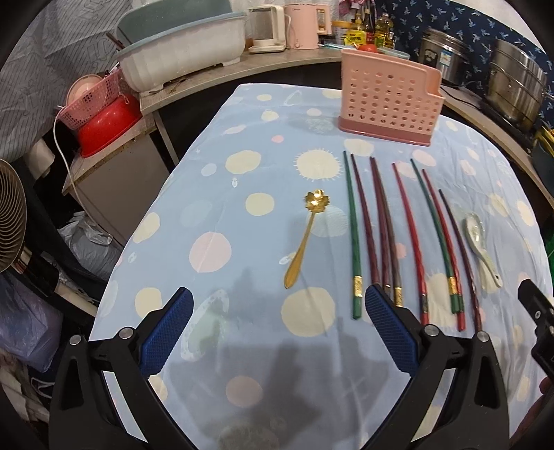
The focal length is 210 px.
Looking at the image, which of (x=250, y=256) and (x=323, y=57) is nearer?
(x=250, y=256)

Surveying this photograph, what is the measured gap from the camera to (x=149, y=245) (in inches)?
8.66

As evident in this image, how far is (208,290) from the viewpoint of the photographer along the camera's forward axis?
0.616 ft

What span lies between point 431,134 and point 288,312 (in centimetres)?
38.4

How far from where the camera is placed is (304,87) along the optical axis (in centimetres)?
43.0

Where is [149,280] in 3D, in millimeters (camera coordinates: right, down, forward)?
(-136, 60, 192)

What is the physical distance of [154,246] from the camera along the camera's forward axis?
0.22 meters

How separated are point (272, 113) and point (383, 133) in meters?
0.21

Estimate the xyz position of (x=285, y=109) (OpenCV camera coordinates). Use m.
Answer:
(0.016, -0.232, 0.386)

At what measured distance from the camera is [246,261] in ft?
0.68

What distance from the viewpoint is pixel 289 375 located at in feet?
0.46

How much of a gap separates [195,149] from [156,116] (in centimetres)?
27.7

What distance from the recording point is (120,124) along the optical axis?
0.47 metres

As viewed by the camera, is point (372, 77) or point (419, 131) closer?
point (372, 77)

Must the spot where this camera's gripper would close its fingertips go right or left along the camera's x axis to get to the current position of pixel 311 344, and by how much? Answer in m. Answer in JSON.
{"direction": "right", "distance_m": 0.028}

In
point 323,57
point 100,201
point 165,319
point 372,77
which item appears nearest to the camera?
point 165,319

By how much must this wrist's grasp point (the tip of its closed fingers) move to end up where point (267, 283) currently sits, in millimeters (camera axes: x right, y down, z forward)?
(-9, 19, 61)

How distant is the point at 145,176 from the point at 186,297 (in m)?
0.61

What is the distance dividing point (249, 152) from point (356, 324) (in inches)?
10.61

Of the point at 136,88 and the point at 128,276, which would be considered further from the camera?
the point at 136,88

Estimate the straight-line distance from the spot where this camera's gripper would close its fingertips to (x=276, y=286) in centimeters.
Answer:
6.3

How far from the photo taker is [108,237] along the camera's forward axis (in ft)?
1.99

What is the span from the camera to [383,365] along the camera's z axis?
5.39 inches

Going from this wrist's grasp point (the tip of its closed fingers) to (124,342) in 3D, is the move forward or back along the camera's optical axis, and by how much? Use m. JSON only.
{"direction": "back", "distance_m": 0.075}

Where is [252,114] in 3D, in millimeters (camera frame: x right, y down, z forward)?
(-48, -219, 381)

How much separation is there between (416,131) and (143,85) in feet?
2.22

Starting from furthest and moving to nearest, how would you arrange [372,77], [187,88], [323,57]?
[323,57] > [187,88] > [372,77]
